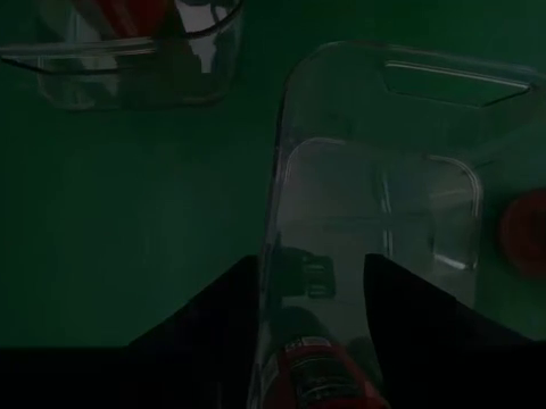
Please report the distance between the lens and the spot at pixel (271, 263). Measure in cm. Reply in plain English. Seen from the camera, the spot at pixel (271, 263) lies at a depth of 26.9 cm.
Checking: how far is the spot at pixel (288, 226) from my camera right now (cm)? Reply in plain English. The distance between the lens and the spot at pixel (288, 226) is 27.2 cm.
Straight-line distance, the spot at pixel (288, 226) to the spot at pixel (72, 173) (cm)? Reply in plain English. The 3D distance between the spot at pixel (288, 226) and the spot at pixel (72, 173) comes to 16.3 cm.
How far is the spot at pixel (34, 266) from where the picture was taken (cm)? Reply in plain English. In camera coordinates, the spot at pixel (34, 266) has a depth of 25.9 cm.
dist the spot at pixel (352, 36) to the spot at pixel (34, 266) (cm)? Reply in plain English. The distance separating the spot at pixel (352, 36) and the spot at pixel (34, 266) is roughly 29.3 cm.
